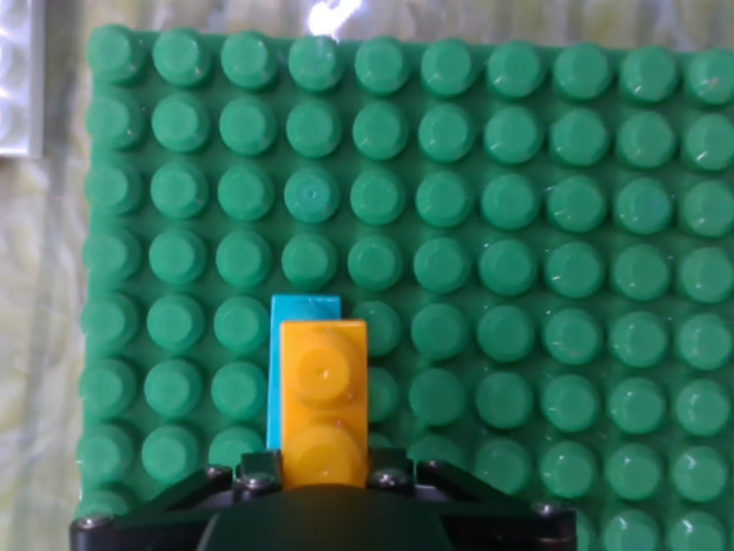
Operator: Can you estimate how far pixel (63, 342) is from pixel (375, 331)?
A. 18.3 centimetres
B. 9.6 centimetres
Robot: A
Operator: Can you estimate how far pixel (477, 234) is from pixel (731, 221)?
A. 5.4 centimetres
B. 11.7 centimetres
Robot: B
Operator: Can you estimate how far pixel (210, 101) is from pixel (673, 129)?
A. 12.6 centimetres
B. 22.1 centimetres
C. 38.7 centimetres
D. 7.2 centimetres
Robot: B
